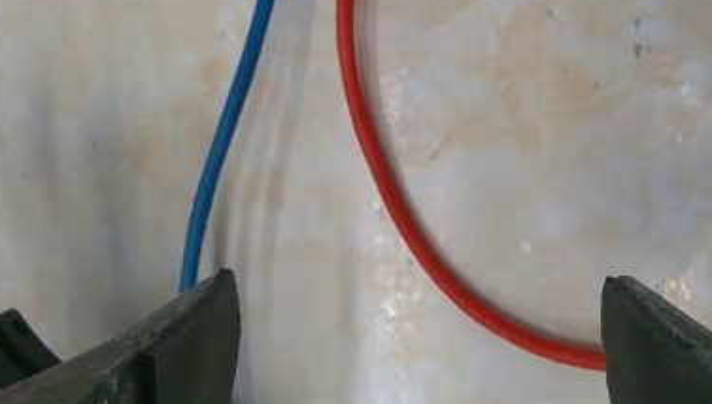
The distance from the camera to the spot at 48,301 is 15 inches.
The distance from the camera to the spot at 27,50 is 14 inches.
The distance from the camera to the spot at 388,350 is 11 inches.
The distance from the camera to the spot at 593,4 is 9 inches.
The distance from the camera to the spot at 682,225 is 9 inches.
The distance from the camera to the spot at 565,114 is 9 inches.
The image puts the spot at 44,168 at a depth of 15 inches.
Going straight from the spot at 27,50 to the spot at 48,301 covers 4 inches.
